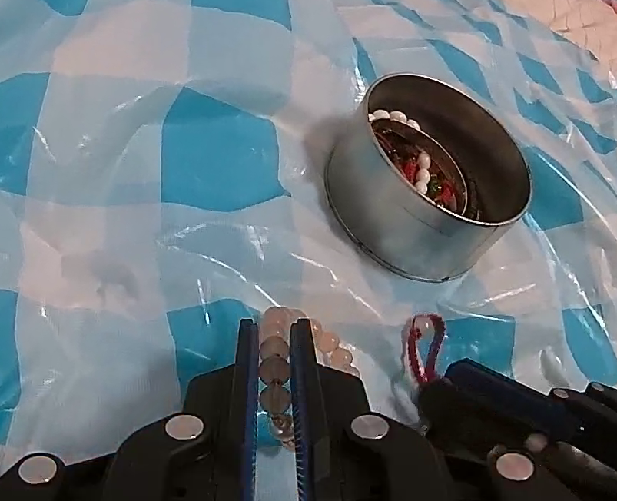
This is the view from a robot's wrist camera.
Could you estimate how far point column 272, row 174 is from the camera?
(A) 20.8 cm
(B) 10.3 cm
Answer:
(A)
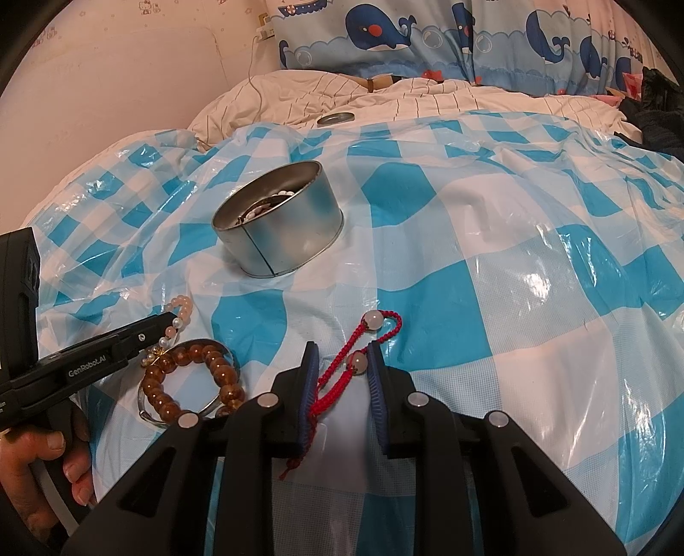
Could you estimate how far point column 500, row 282 is from the camera?
(A) 11.7 cm
(B) 17.6 cm
Answer:
(A)
